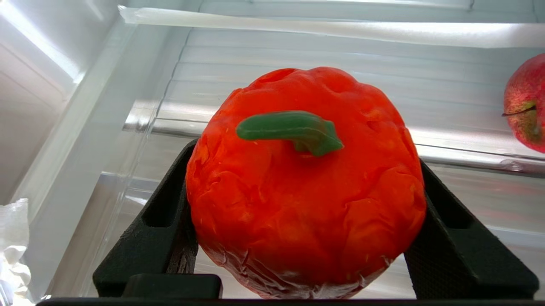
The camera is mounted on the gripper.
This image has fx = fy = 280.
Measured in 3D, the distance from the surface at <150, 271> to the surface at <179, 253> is 1.1 cm.
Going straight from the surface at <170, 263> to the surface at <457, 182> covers 30.0 cm.
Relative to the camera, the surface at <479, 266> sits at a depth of 6.4 cm.
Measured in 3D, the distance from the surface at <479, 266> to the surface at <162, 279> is 7.2 cm.
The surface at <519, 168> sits 26.8 cm from the camera.
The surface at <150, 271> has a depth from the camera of 6.3 cm.
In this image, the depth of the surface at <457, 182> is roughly 27.8 cm.
